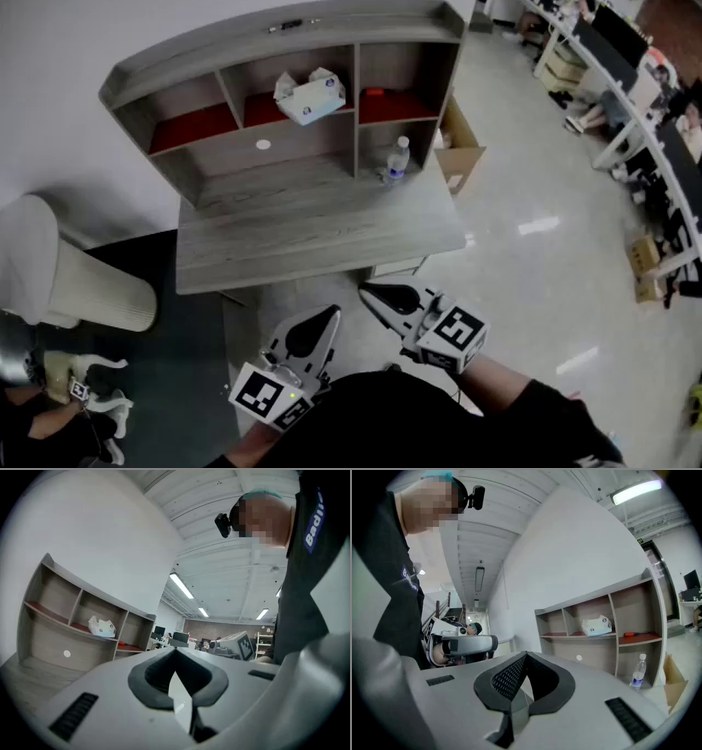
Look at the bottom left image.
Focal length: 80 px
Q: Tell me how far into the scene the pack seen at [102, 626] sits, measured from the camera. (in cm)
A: 37.4 cm
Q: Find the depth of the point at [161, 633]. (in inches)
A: 132.6 in
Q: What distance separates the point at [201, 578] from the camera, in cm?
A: 234.6 cm
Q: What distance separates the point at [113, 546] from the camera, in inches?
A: 18.6 in
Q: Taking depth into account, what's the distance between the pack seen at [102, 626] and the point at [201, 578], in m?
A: 2.524 m
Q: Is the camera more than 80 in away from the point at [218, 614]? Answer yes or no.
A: yes
